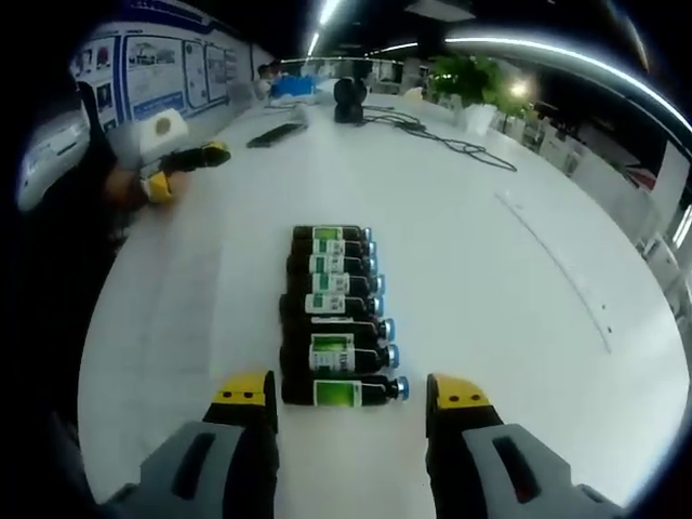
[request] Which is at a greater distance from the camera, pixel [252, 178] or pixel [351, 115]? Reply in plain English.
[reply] Checking pixel [252, 178] against pixel [351, 115], the farther from the camera turns out to be pixel [351, 115].
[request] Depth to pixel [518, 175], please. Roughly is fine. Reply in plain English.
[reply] The z-distance from the camera to pixel [518, 175] is 40 cm.
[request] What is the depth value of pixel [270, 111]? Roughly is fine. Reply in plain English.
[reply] In camera coordinates, pixel [270, 111] has a depth of 76 cm.
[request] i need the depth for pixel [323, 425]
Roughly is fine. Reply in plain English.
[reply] Seen from the camera, pixel [323, 425] lies at a depth of 11 cm.
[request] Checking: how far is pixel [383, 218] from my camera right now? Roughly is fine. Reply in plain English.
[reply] The photo places pixel [383, 218] at a depth of 24 cm.
